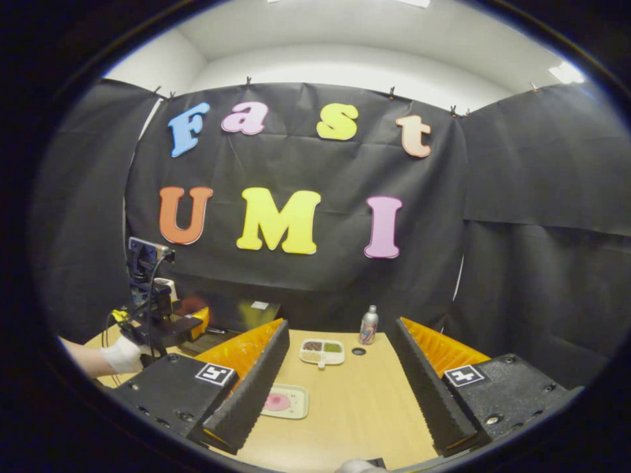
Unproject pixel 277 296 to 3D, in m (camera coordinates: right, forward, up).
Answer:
(-0.178, 0.918, -0.308)

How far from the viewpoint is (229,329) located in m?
0.48

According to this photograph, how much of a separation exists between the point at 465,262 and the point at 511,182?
515 mm

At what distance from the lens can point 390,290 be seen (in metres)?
0.92

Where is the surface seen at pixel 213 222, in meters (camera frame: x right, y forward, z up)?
(-0.491, 0.921, 0.078)

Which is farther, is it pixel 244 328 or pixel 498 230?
pixel 498 230

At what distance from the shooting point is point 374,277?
917 millimetres

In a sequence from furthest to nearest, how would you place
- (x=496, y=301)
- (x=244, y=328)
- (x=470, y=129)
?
(x=470, y=129) → (x=496, y=301) → (x=244, y=328)

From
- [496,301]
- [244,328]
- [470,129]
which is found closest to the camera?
[244,328]

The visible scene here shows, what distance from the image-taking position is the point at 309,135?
932 millimetres

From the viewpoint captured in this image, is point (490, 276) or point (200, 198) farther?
point (200, 198)

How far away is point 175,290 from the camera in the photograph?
83.5 centimetres

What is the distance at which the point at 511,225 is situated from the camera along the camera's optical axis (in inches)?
22.33

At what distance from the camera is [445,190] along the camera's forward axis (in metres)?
0.92

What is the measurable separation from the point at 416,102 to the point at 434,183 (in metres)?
0.64

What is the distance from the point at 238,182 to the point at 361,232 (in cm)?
62.8

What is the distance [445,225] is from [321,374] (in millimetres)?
931

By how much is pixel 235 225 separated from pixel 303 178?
1.300 feet

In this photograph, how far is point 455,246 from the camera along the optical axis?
90.3cm

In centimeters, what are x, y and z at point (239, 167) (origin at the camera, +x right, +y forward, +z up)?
(-37.4, 92.3, 37.3)

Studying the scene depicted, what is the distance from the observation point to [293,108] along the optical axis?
3.035 ft

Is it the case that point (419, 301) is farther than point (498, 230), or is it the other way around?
point (419, 301)

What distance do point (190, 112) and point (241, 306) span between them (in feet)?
4.10
